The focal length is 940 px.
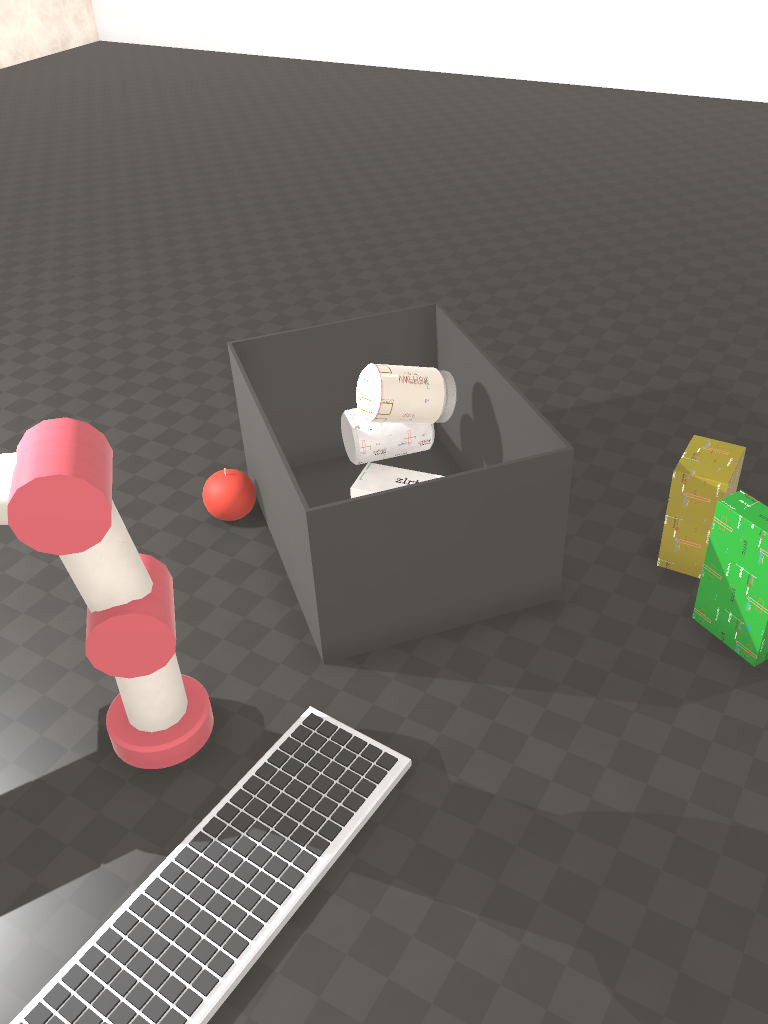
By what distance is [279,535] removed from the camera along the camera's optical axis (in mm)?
1195

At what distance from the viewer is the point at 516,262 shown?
1965mm

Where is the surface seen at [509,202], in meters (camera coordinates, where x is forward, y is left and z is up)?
(2.248, -0.299, 0.738)

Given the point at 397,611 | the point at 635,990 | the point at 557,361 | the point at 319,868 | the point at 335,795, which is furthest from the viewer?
the point at 557,361

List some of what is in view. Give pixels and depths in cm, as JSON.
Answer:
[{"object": "keyboard", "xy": [227, 884], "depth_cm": 84.8}, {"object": "can", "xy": [382, 438], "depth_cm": 122.6}]

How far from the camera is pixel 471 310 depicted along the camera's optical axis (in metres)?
1.79

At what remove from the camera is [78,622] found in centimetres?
115.3

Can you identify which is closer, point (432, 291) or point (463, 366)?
point (463, 366)

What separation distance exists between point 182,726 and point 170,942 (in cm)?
22.1

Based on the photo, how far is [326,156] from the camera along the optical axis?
8.509 ft

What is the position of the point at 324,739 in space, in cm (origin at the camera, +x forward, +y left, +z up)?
(97.3, 6.1, -23.5)

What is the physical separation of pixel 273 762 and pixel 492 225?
5.020 feet

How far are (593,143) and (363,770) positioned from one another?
7.091 feet

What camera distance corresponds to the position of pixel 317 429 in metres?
1.37

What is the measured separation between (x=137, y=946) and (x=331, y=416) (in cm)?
76.8

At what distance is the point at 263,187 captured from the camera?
2410 mm

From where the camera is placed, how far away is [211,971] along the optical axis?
78.8cm

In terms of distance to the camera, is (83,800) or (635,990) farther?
(83,800)
